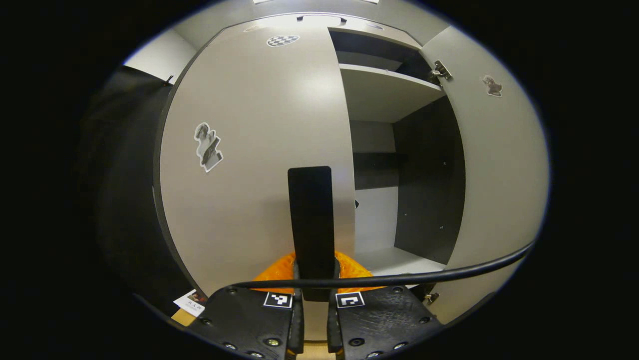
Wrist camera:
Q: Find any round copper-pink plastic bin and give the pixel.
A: Not in frame
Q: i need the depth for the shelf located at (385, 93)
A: Roughly 26.1 centimetres
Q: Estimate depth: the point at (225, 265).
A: Roughly 15.7 centimetres
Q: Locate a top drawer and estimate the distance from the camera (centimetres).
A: No top drawer in this image
